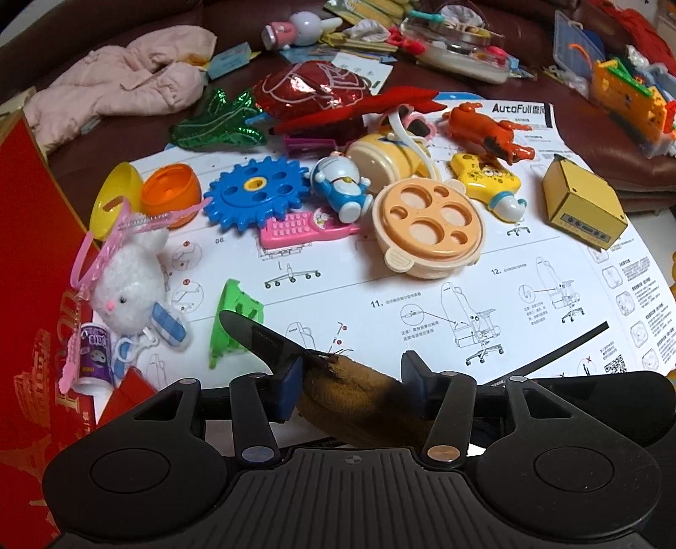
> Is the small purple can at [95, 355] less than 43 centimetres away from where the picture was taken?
Yes
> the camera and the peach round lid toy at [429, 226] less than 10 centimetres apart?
No
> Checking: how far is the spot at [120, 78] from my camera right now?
49 centimetres
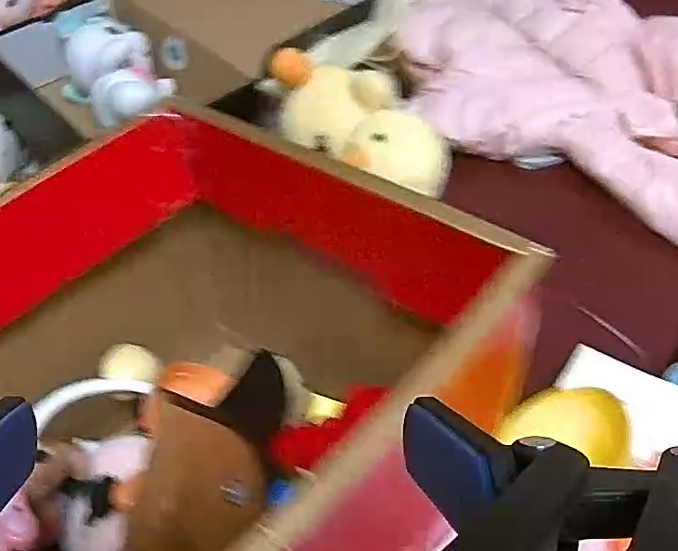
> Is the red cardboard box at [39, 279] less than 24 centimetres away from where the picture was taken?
No
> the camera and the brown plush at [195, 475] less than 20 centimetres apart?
No
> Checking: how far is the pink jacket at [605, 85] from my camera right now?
82 centimetres
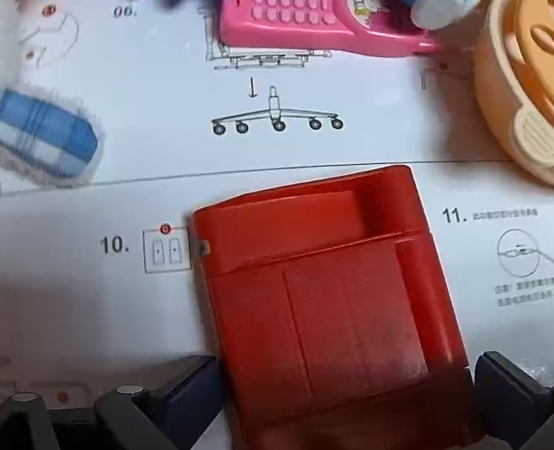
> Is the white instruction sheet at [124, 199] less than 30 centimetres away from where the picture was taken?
Yes
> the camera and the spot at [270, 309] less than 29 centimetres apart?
Yes
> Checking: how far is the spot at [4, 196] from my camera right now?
17 centimetres
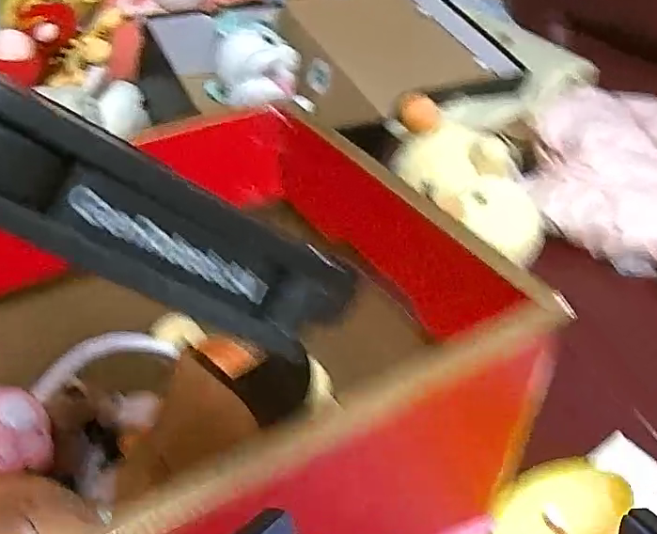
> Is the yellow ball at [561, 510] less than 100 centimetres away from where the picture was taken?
Yes
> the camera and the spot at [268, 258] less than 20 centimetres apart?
Yes
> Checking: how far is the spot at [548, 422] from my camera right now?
58 centimetres
